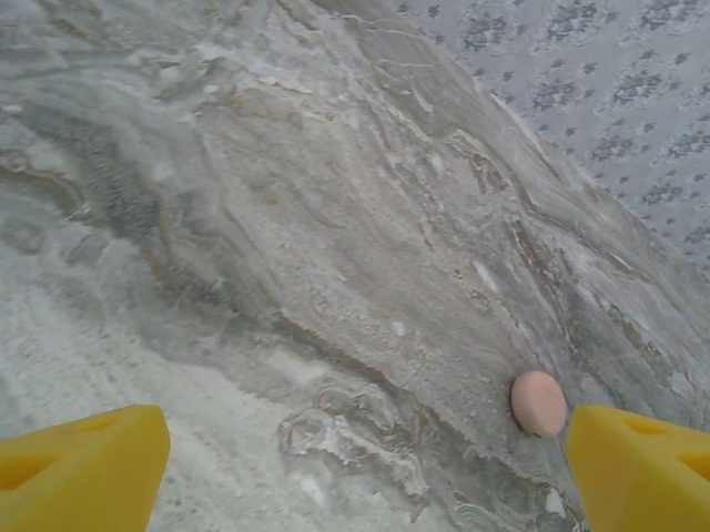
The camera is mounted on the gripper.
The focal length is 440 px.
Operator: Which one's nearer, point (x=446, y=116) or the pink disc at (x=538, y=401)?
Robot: the pink disc at (x=538, y=401)
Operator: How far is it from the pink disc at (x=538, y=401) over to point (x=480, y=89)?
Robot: 34.9 cm
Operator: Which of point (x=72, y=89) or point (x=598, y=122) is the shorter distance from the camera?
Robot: point (x=72, y=89)
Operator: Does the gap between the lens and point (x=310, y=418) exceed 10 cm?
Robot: yep
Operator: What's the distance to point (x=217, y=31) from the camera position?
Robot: 31.0 cm
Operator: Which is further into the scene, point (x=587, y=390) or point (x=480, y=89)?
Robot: point (x=480, y=89)
